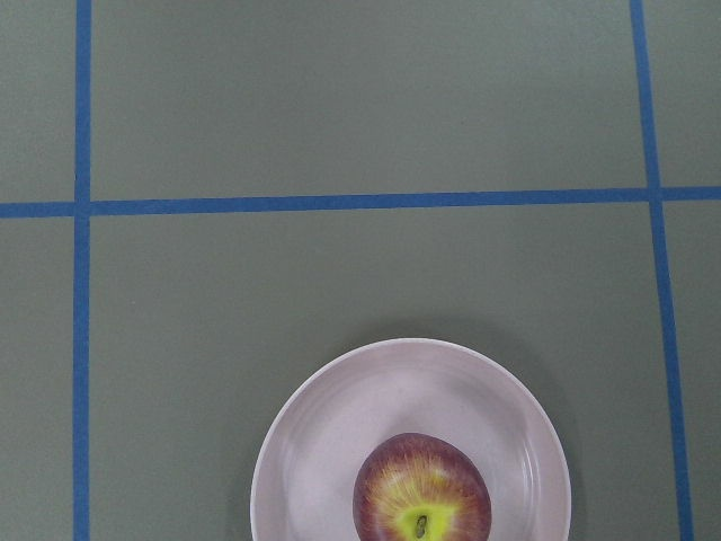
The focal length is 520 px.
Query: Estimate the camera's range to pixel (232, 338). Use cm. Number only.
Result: 35
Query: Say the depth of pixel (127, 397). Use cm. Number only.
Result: 34
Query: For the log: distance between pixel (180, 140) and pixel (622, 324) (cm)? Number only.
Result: 33
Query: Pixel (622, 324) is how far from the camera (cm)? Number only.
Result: 37
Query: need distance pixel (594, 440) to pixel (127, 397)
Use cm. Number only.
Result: 32
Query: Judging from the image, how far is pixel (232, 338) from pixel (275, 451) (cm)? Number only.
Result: 8
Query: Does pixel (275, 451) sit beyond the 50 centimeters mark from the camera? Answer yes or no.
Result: No
